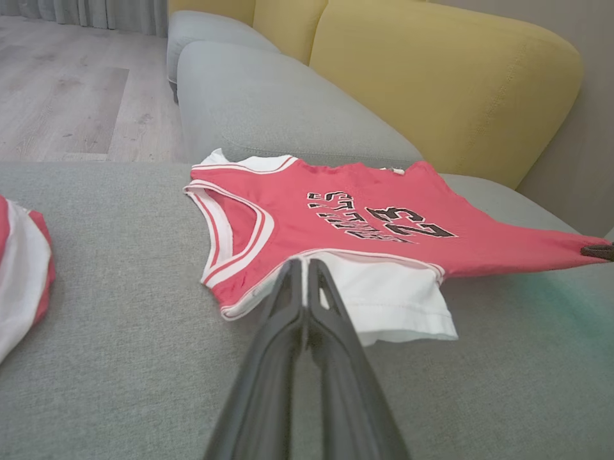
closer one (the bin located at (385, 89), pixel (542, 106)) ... Not in the image
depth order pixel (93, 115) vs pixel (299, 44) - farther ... Pixel (299, 44)
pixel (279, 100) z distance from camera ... 80.0 centimeters
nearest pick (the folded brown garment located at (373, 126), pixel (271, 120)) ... No folded brown garment in this image
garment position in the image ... (291, 211)
